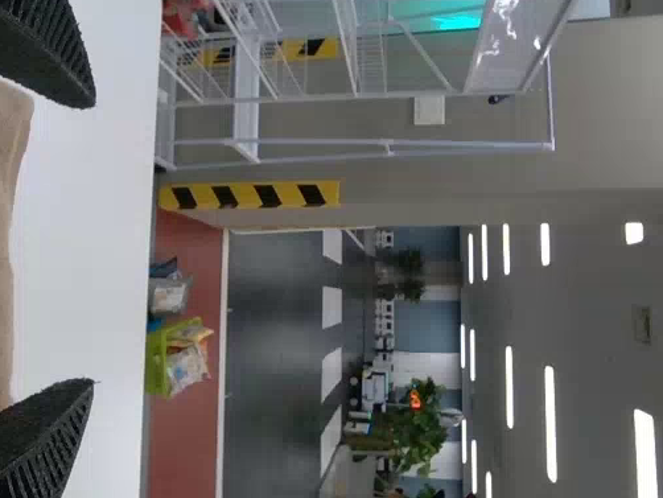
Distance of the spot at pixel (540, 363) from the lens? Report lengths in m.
6.58 m
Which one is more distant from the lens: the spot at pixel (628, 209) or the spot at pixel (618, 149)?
the spot at pixel (628, 209)
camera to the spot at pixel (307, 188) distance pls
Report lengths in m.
2.14 m
